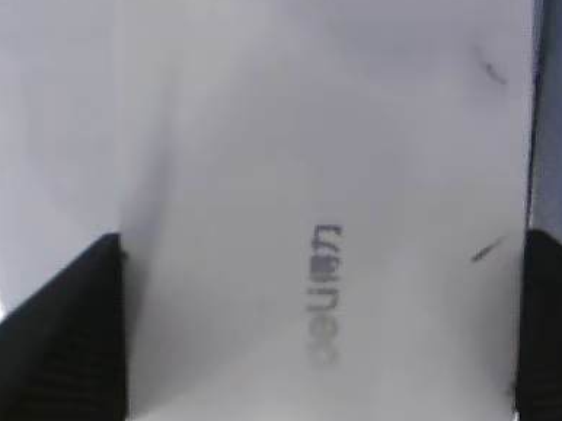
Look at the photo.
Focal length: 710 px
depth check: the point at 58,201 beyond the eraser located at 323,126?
yes
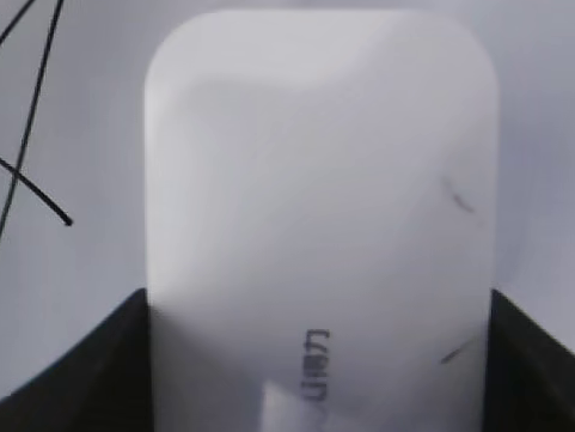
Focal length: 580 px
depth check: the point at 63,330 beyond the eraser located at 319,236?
yes
